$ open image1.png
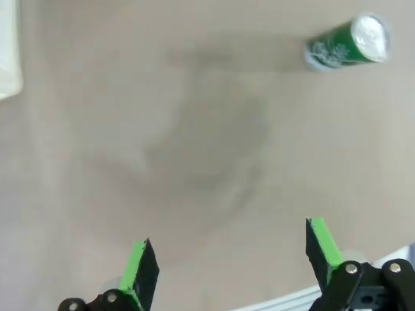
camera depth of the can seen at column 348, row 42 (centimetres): 26.1
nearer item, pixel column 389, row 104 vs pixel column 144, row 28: pixel column 144, row 28
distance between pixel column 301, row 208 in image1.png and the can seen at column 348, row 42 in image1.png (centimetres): 26.1
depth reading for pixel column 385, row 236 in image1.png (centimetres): 46.9
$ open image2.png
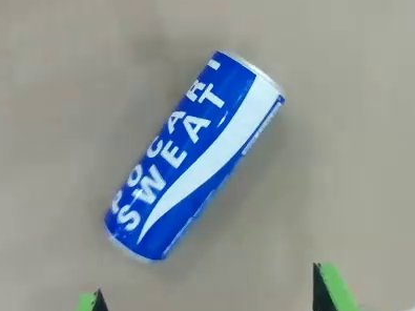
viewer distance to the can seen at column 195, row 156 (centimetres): 19.7
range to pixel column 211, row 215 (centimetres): 24.4
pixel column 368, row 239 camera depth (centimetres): 27.0
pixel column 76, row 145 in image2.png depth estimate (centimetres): 22.0
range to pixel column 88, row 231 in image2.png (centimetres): 23.0
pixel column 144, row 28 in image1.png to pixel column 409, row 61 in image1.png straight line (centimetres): 47.0
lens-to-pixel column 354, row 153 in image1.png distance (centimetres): 42.7
